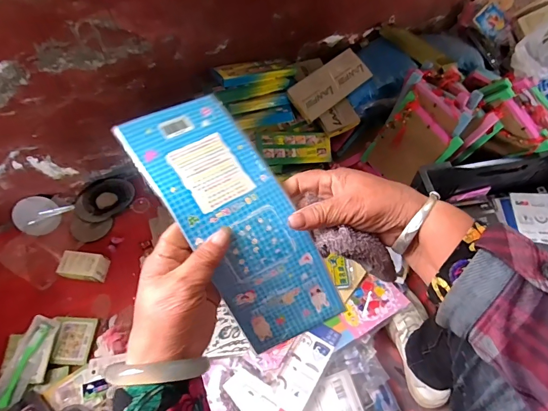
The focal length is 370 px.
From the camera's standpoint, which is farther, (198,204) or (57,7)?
(57,7)

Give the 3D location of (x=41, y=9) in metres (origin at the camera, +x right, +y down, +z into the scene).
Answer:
(-0.352, -0.298, 0.586)

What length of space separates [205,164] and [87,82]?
531 mm

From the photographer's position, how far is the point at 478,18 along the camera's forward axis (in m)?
0.986

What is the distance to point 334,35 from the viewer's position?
3.028ft

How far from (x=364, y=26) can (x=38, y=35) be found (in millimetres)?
738

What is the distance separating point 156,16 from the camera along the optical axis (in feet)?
2.225

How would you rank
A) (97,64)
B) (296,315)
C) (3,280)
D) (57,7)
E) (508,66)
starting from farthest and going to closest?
(508,66) → (3,280) → (97,64) → (57,7) → (296,315)

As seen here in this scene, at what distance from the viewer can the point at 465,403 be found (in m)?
0.374

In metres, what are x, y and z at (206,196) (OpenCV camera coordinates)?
(-0.057, -0.007, 0.317)

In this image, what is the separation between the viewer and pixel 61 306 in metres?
0.830

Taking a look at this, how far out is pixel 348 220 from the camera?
0.311 meters

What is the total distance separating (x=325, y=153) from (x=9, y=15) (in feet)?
2.022

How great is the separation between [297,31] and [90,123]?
50.4 cm

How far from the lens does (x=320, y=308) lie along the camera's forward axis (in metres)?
0.354

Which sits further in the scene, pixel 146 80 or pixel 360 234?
pixel 146 80

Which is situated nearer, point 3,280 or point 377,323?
point 377,323

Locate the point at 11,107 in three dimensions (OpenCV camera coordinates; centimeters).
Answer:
(-46.9, -17.6, 69.5)

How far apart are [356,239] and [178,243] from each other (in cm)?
14.8

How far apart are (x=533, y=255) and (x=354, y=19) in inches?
32.79

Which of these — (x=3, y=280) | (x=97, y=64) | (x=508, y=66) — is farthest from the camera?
(x=508, y=66)

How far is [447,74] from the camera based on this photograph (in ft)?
2.532

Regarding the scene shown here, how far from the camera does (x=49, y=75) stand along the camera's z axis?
67.7 centimetres
